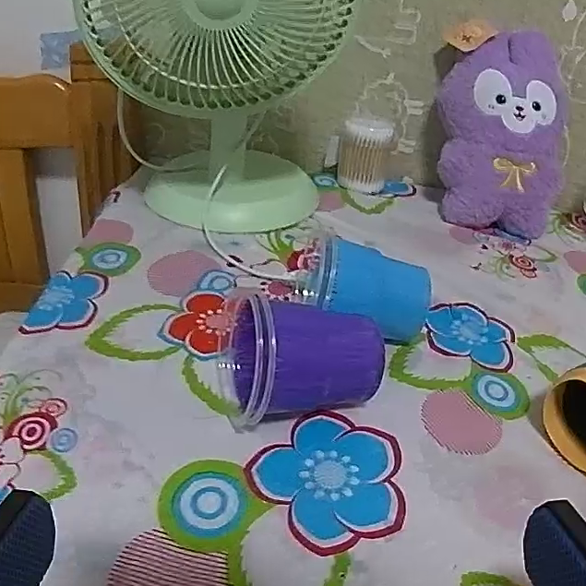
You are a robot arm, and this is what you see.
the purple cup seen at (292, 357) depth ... 28.9 cm.
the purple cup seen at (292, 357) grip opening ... 6.0 cm.
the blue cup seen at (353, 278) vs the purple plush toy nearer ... The blue cup.
